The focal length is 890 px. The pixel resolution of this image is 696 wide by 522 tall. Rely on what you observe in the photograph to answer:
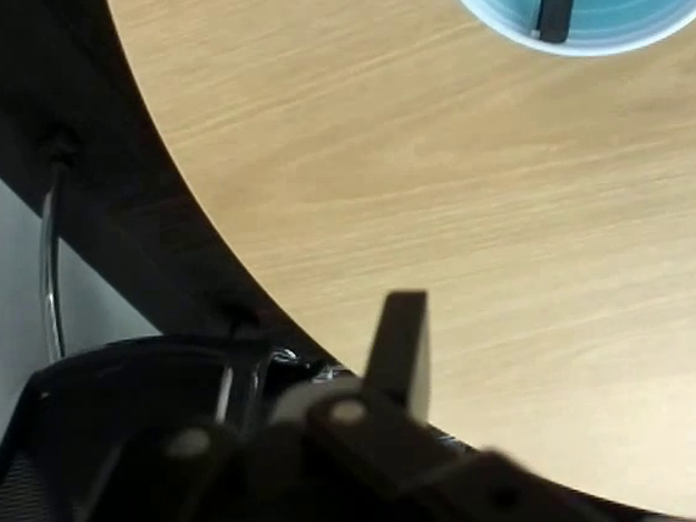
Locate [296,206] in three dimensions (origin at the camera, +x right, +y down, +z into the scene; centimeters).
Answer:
(-2.8, -3.1, 52.0)

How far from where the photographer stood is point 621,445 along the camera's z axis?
0.656 metres

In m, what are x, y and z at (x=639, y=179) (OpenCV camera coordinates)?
(0.156, -0.043, 0.462)

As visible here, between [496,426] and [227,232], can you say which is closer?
[227,232]

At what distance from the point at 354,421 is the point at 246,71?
36.3 cm

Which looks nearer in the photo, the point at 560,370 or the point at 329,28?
the point at 329,28

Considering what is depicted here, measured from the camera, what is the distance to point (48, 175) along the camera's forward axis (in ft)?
4.900

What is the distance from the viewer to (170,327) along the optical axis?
70.32 inches

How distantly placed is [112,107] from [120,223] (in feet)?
0.818

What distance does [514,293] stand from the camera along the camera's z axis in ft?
1.795

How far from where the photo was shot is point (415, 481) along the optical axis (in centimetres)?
9.7

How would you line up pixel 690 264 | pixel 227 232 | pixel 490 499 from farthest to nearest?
pixel 227 232, pixel 690 264, pixel 490 499

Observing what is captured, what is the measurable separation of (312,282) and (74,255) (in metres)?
1.126

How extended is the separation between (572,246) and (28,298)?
3.786 feet

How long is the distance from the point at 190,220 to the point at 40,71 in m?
0.330

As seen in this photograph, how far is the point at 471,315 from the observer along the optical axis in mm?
569

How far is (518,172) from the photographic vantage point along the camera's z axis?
475 mm

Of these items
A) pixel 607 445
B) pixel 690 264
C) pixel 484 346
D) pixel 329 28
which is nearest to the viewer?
pixel 329 28

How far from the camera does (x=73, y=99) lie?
1419 mm

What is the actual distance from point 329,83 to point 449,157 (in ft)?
0.246

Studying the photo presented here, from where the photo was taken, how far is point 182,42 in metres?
0.449

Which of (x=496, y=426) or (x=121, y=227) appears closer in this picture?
(x=496, y=426)

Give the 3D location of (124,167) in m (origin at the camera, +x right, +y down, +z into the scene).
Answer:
(-0.348, -0.151, 1.503)
